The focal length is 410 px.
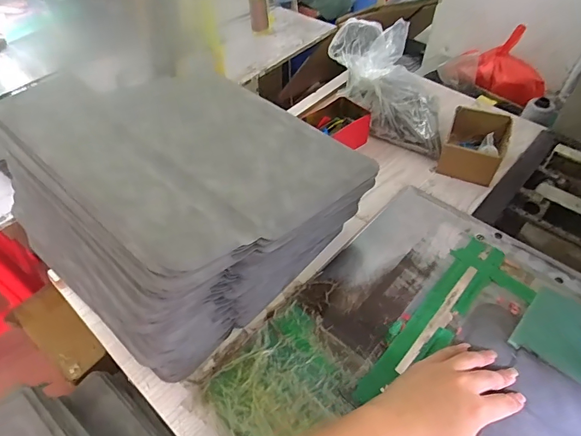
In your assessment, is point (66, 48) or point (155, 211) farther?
point (66, 48)

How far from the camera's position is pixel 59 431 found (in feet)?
2.247

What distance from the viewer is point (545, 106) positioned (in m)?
0.821

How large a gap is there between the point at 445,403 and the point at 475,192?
380 mm

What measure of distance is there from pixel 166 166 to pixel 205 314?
172 mm

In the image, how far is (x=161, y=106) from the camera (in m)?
0.562

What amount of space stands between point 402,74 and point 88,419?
830 mm

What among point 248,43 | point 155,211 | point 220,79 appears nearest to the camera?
point 155,211

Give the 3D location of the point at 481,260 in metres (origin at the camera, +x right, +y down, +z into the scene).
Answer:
(0.268, 0.060, 0.584)

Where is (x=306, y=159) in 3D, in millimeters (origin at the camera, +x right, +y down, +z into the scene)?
(21, -76, 538)

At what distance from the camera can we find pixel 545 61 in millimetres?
1038

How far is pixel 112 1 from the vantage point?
1316 millimetres

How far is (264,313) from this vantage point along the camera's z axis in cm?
54.7

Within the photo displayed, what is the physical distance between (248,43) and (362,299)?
735 mm

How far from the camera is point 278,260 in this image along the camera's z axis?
49.3 centimetres

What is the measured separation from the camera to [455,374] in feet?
1.402

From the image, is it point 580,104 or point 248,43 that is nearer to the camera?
point 580,104

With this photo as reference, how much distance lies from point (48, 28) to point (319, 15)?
1.067 m

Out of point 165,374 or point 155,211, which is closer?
point 155,211

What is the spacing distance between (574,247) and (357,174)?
0.375 meters

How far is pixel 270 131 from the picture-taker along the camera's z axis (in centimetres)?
57.2

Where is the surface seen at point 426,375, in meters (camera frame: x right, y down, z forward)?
(0.141, 0.163, 0.433)

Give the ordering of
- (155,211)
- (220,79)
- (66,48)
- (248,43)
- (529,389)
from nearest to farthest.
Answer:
1. (155,211)
2. (529,389)
3. (220,79)
4. (248,43)
5. (66,48)
